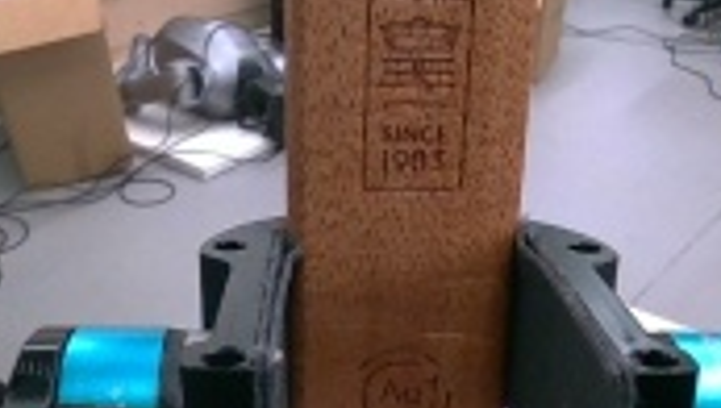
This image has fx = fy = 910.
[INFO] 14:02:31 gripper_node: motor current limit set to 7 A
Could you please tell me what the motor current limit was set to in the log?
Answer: 7 A
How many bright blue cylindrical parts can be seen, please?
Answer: There are two bright blue cylindrical parts.
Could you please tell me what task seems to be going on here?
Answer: Gripping a brown block
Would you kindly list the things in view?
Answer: In view are a brown speckled block with dark markings, black gripper jaws with blue parts, cardboard boxes, a silver machine-like object, and black cables on a grey floor.
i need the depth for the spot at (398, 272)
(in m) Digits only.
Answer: 0.09
